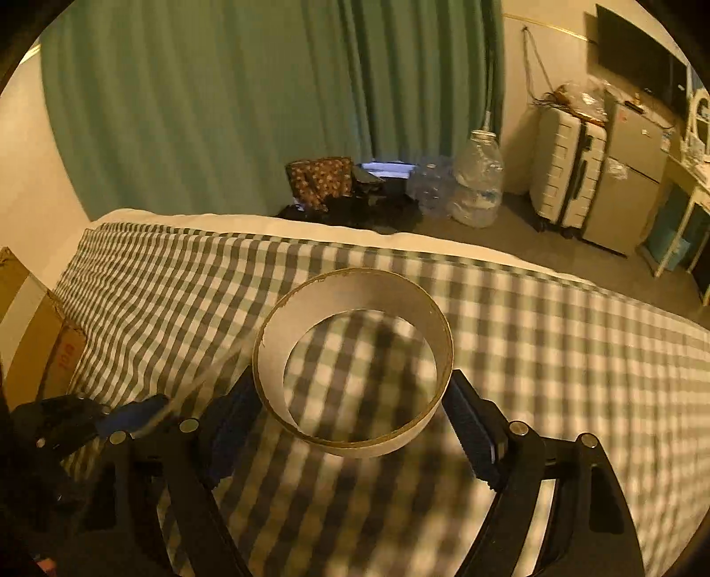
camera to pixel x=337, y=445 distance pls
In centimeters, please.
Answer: 8.4 cm
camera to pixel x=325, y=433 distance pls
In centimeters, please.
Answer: 12.9 cm
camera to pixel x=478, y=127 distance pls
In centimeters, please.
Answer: 124.9 cm
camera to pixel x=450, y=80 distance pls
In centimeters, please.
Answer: 109.5 cm
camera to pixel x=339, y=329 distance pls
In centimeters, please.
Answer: 16.5 cm
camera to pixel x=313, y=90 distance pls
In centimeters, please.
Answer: 104.5 cm
